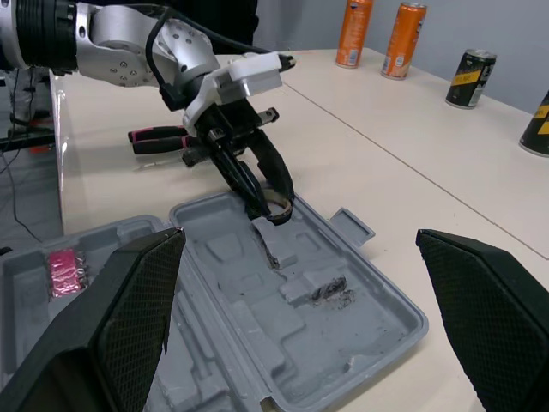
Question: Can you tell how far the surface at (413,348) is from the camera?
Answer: About 0.222 meters.

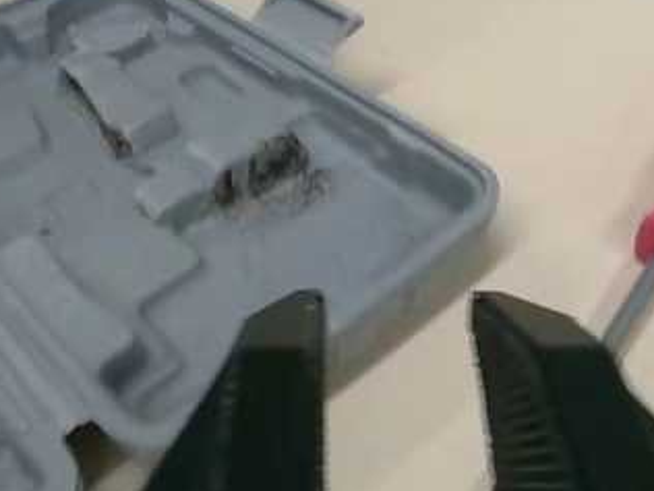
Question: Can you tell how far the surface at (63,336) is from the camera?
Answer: About 0.196 meters.

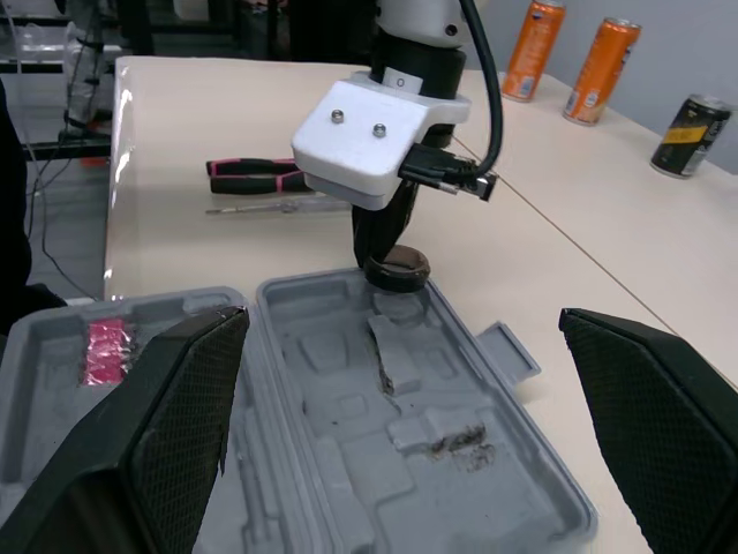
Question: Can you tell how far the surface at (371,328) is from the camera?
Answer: About 0.284 meters.

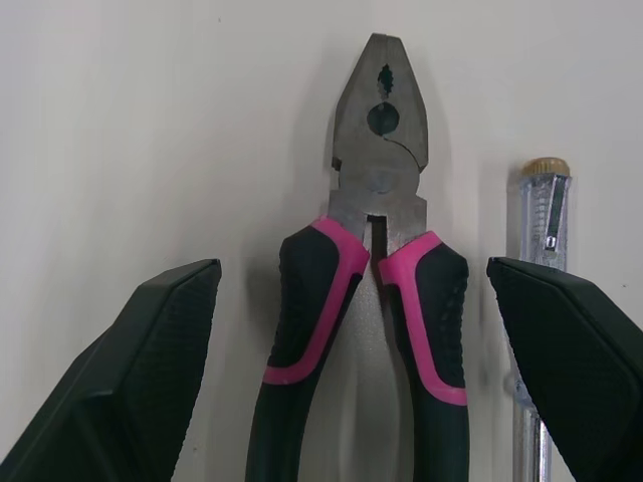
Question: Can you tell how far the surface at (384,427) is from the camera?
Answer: About 0.103 meters.

